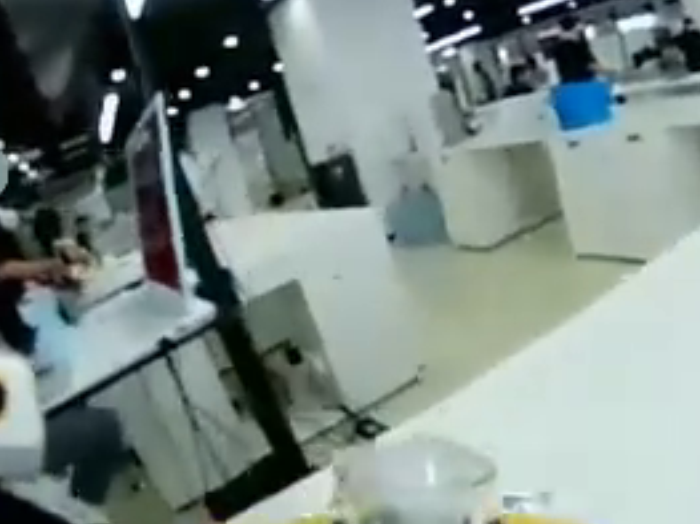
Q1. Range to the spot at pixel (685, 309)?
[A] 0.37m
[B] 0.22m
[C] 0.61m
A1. [C] 0.61m

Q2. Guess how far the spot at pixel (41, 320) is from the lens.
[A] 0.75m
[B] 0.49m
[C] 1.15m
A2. [A] 0.75m

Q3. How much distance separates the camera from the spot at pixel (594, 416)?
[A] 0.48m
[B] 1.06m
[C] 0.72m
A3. [A] 0.48m

